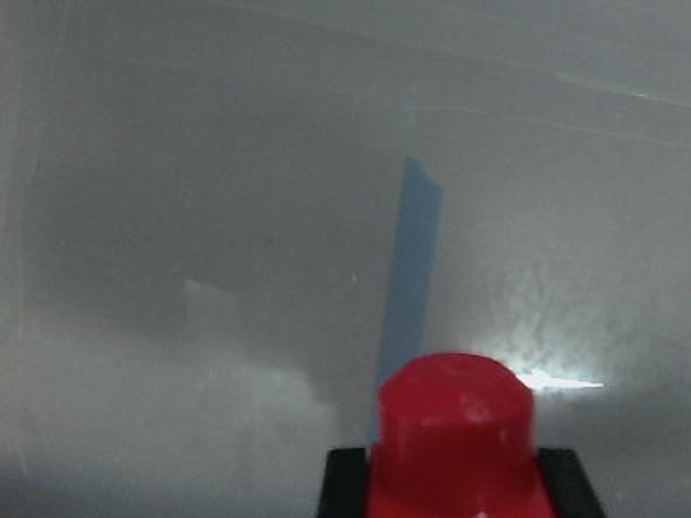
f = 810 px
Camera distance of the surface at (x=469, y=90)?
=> Approximately 19 centimeters
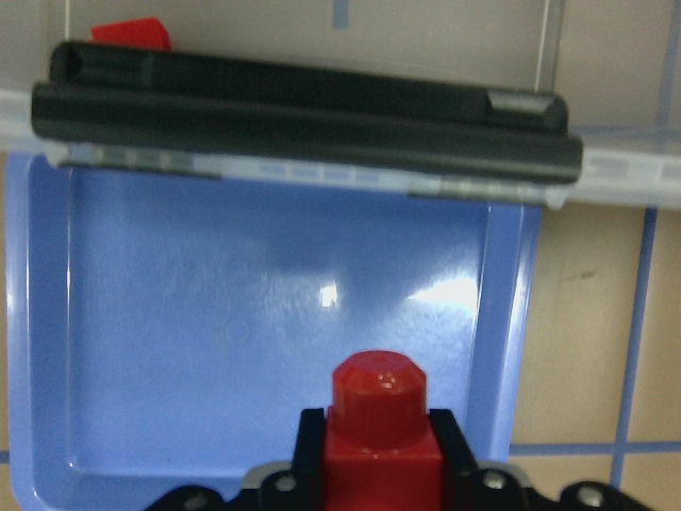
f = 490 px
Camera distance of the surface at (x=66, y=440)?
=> Approximately 34 centimeters
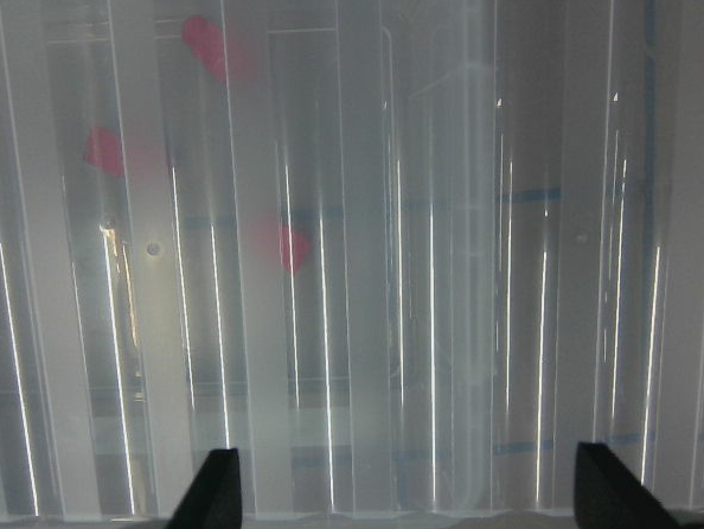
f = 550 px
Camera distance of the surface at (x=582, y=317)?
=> Approximately 50 centimeters
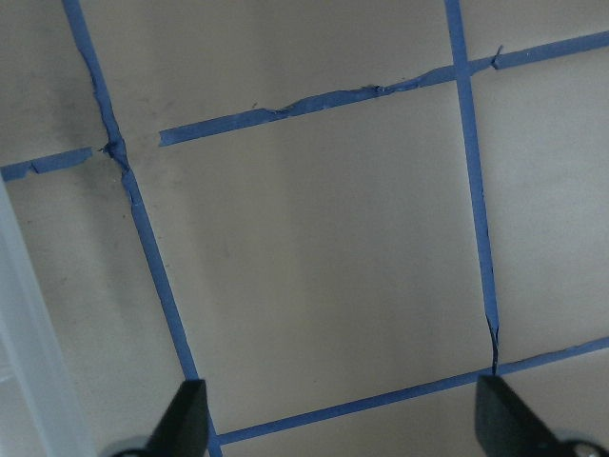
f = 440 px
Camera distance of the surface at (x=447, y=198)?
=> Approximately 32 centimeters
